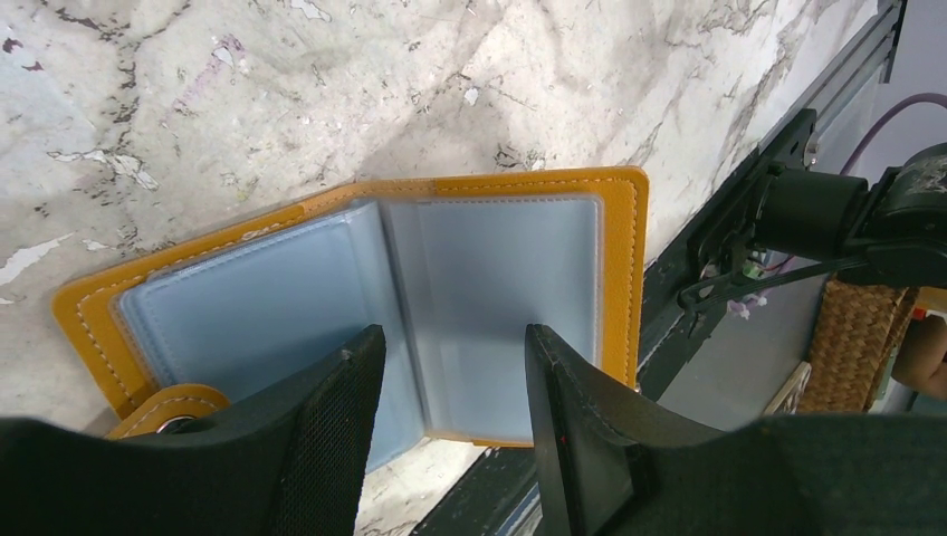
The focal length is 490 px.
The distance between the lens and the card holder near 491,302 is 14.8cm.
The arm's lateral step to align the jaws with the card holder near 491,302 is 1.2cm to the right.
